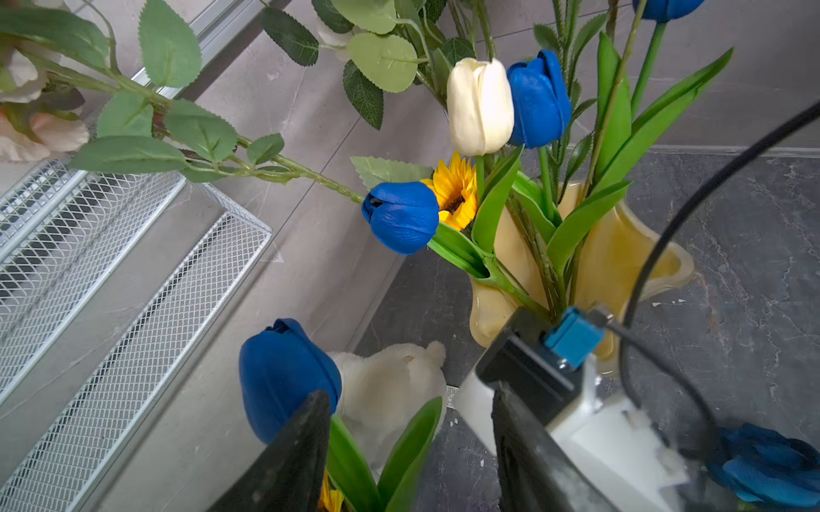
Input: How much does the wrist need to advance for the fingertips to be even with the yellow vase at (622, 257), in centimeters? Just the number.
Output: 11
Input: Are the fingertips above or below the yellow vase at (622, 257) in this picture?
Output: below
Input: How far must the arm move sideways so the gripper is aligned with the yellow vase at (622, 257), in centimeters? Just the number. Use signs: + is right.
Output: 14
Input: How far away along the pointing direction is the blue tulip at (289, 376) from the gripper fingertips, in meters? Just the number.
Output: 0.01
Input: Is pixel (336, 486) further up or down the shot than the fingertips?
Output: down
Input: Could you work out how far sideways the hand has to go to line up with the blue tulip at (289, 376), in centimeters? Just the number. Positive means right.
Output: -4
